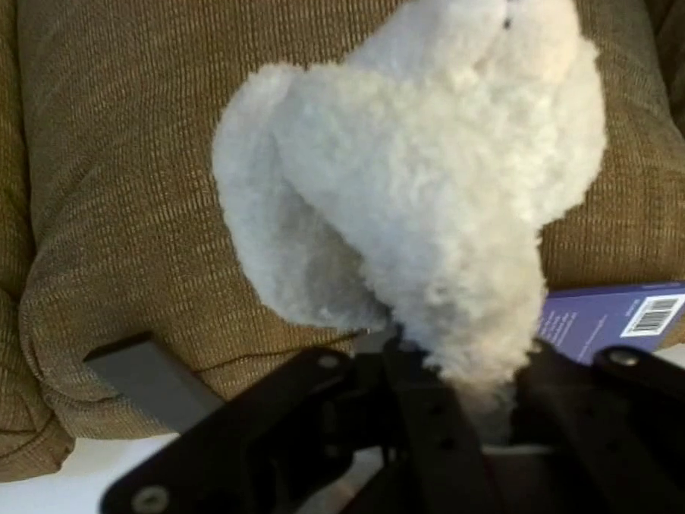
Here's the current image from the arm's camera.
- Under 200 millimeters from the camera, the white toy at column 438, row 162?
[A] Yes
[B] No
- [A]
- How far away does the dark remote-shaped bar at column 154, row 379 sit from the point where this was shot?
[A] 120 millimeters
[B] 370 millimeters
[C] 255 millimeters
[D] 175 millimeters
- [B]
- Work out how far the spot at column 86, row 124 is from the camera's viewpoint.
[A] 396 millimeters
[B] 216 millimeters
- [A]
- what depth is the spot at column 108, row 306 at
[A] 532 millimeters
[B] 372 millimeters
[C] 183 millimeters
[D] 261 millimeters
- [B]
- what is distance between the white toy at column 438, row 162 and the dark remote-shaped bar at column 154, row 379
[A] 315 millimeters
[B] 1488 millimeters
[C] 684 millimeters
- [A]
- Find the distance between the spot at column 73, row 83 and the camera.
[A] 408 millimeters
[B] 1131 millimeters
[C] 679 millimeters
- [A]
